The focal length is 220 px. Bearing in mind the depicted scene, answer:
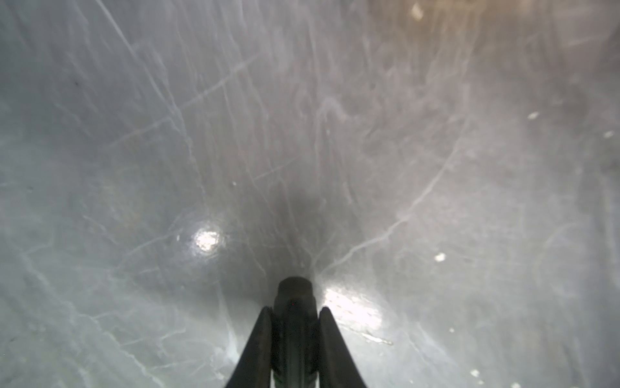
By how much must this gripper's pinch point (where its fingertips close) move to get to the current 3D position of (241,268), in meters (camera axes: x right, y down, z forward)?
(-0.025, -0.020, 0.004)

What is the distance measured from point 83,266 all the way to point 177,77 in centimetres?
8.6

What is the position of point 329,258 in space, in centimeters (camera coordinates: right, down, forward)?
(1.4, 2.7, 9.9)

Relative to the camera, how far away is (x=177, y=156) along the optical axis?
0.090 metres

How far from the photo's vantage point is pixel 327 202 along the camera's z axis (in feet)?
0.313

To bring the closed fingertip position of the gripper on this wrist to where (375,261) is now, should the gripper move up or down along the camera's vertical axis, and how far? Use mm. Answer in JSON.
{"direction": "up", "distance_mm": 22}

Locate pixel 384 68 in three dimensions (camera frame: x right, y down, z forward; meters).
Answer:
(0.035, -0.048, 0.088)

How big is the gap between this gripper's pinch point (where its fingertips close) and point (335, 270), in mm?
26

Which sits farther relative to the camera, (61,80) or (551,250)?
(551,250)

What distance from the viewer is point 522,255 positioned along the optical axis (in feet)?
0.341

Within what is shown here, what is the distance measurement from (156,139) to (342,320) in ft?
0.367

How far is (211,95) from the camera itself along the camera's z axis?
0.087 metres

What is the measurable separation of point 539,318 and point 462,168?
8.6 cm

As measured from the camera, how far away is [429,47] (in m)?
0.088

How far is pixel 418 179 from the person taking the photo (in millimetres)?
96

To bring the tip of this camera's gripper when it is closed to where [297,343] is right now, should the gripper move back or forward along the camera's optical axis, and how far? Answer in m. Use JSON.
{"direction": "back", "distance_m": 0.018}

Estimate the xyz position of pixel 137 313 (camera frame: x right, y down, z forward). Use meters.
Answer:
(-0.073, 0.050, 0.099)

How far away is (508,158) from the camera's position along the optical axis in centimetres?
9.6

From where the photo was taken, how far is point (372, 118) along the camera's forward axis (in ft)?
0.299

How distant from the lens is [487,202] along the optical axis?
0.099 meters

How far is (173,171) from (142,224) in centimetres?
2.6

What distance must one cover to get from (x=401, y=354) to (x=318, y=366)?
0.055m

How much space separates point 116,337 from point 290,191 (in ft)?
0.336
